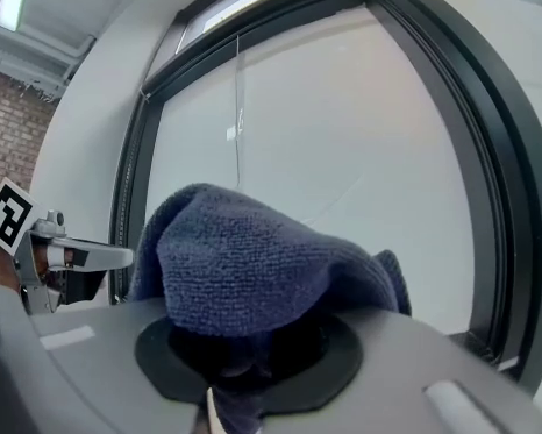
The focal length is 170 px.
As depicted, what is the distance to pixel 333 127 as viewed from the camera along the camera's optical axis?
28.9 cm

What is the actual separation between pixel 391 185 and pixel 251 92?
1.230 ft

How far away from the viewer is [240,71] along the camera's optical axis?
1.312ft

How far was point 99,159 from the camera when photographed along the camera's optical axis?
1.384 feet

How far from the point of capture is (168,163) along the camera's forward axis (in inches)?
19.27

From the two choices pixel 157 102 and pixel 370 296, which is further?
pixel 157 102

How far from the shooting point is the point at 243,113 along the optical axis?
0.38 metres

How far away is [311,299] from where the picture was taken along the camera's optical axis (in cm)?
7.0

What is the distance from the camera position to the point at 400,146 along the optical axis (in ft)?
0.79

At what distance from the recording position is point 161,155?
514 millimetres

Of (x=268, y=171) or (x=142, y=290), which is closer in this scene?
(x=142, y=290)

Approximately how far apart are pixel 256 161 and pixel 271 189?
72 millimetres

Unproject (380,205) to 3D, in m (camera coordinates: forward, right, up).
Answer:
(0.251, 0.170, 0.015)

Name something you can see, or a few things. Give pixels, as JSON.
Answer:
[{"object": "cloth", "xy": [232, 265]}]

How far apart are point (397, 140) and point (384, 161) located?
0.04 meters

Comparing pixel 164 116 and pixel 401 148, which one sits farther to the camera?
pixel 164 116

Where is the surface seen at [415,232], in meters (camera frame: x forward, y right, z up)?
(0.227, 0.216, -0.027)

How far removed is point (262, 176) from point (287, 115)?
139 mm
